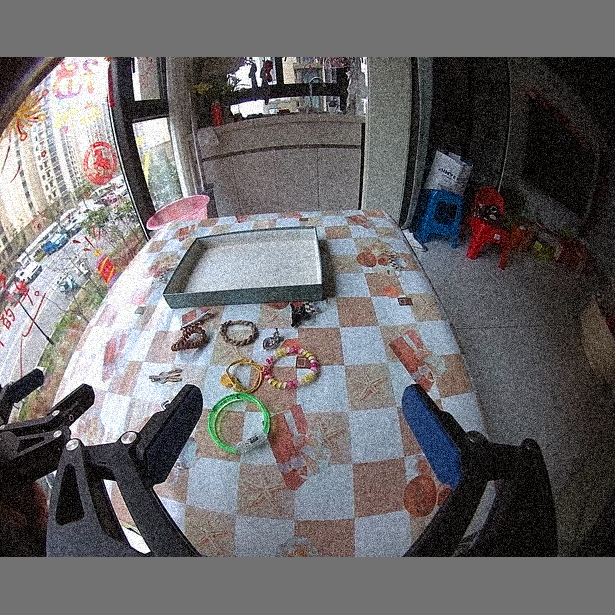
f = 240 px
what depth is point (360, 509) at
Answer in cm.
approximately 19 cm
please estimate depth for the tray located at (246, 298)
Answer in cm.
approximately 39 cm
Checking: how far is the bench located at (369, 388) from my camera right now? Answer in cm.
approximately 29 cm
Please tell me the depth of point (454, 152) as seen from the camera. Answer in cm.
approximately 117 cm
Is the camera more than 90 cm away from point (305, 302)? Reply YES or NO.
NO
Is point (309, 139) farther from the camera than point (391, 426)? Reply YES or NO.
YES
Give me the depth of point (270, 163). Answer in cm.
approximately 132 cm
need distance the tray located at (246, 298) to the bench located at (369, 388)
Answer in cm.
approximately 24 cm
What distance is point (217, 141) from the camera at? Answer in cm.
approximately 115 cm
